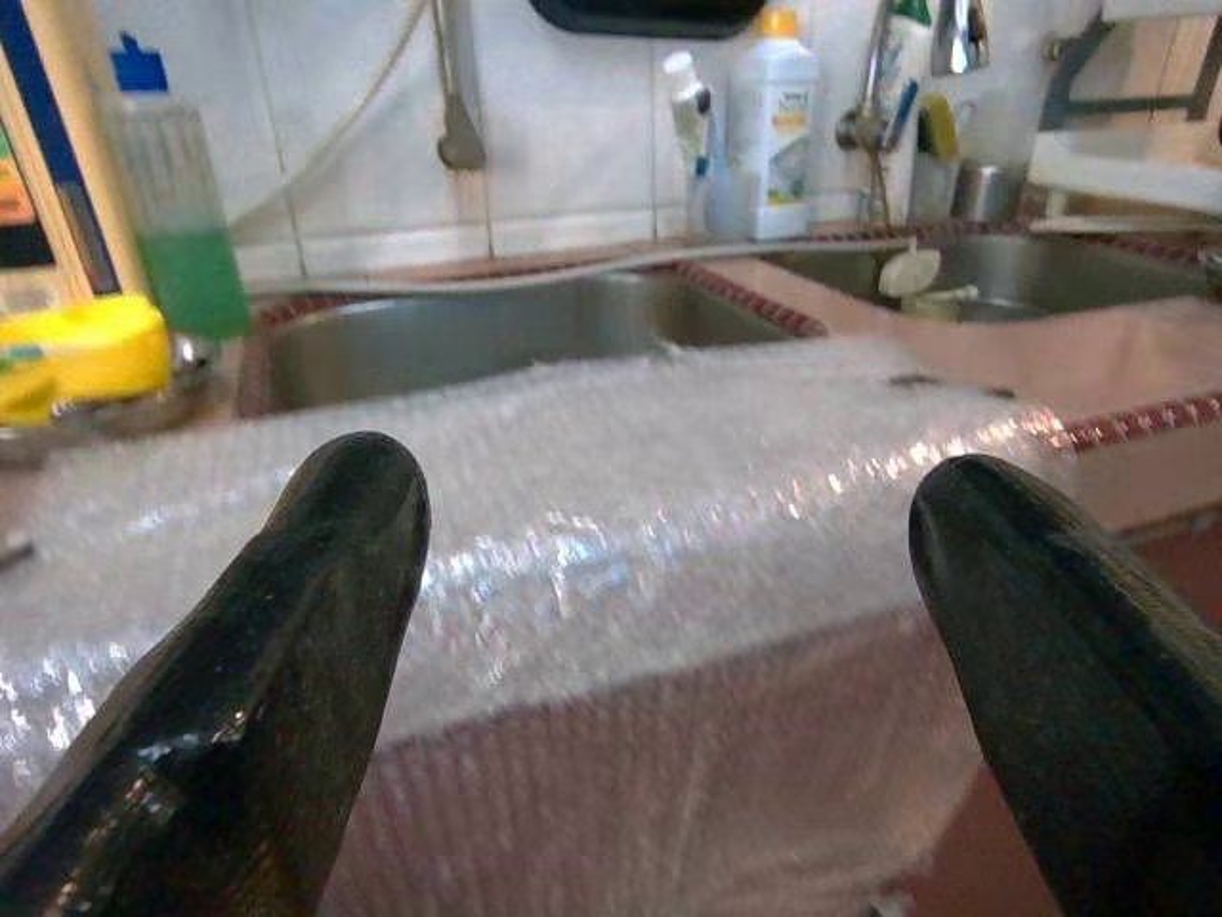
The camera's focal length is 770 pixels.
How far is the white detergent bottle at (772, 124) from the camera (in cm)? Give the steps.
True size ~ 8.7 cm
Opposite edges: (730, 122), (810, 126)
Size in the image = sqrt((810 - 730)**2 + (126 - 122)**2) = 80 px
Depth = focal length * true size / size in the image = 770 * 8.7 / 80 = 83.7 cm
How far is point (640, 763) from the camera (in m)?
0.346
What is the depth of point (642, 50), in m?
0.812
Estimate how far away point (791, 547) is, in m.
0.344
